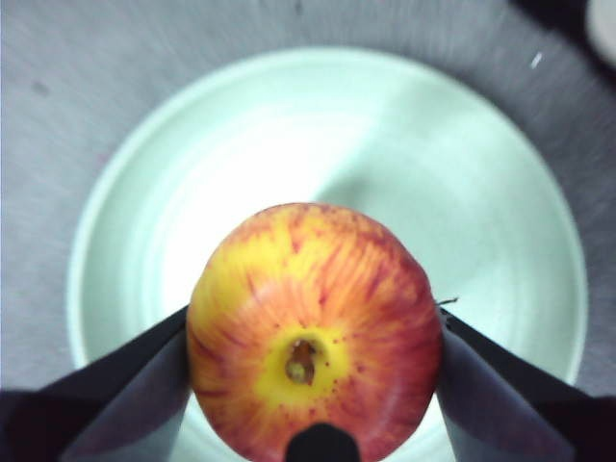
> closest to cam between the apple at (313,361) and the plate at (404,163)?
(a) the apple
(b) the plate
a
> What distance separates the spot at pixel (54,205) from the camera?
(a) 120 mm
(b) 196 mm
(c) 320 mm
b
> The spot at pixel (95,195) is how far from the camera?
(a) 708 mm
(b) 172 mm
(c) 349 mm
b
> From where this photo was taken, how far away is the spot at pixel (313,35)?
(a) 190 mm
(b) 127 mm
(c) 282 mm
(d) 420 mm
a
